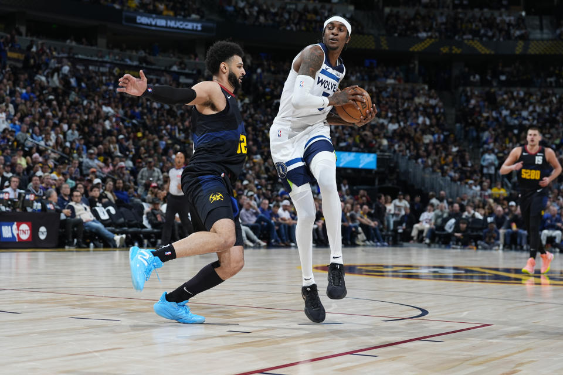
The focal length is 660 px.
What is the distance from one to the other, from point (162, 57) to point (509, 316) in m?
28.1

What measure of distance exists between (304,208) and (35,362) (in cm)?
251

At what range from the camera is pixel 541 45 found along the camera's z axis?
36375 millimetres

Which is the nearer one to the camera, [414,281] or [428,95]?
[414,281]

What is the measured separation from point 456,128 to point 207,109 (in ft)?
97.4

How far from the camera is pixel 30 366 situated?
2.92 m

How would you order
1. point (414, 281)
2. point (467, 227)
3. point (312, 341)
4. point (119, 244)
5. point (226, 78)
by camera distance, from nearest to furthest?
point (312, 341) → point (226, 78) → point (414, 281) → point (119, 244) → point (467, 227)

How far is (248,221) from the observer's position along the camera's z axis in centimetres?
1750

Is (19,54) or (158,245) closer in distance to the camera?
(158,245)

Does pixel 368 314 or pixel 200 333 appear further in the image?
pixel 368 314

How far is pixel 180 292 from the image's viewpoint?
15.0 ft

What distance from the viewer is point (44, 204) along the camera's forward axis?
13.8m

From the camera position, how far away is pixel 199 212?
15.0ft

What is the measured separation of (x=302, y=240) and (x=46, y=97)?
689 inches

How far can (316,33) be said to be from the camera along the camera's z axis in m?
35.0

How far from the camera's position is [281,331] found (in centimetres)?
414

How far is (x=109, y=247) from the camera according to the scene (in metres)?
15.0

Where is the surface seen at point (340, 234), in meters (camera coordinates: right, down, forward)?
(0.46, 0.37, 5.12)

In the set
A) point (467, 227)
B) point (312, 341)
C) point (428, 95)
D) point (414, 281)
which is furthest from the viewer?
point (428, 95)

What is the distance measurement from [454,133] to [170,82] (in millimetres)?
14123

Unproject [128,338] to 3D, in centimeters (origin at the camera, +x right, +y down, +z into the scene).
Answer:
(-86, 85, 375)

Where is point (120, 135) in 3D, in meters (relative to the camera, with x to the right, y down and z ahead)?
(-4.86, -1.57, 20.00)

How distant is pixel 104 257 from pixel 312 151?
288 inches
